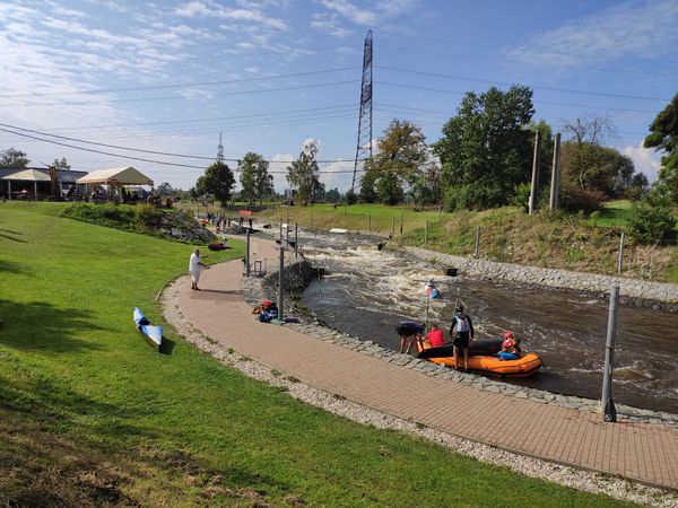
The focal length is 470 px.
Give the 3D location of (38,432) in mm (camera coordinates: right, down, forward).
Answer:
(-3210, 1916, 5035)

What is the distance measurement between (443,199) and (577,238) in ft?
95.4

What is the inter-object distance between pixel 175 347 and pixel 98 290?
5762 millimetres

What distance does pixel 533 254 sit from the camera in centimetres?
2945

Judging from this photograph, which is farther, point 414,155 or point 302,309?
point 414,155

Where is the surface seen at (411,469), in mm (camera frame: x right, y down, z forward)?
(932, 2754, 6020)

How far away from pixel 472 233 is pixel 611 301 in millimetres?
27889

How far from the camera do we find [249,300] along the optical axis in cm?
1631

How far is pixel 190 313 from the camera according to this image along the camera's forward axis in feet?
46.0

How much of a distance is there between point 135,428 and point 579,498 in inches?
221

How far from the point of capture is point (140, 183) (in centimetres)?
3572

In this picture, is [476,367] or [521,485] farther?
[476,367]

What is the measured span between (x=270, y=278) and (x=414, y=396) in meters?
13.4

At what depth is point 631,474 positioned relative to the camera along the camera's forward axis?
249 inches

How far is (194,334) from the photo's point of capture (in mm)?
11984

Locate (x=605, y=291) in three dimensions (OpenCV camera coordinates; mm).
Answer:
(13520, 1923, 23906)

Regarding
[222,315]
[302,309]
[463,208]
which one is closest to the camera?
[222,315]

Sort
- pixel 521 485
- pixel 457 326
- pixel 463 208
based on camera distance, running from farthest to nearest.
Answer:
pixel 463 208
pixel 457 326
pixel 521 485

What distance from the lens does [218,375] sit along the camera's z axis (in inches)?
356

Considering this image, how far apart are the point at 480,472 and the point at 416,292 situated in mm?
16663

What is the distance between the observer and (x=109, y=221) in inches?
1254

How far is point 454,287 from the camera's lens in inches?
997

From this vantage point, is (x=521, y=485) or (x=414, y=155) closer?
(x=521, y=485)
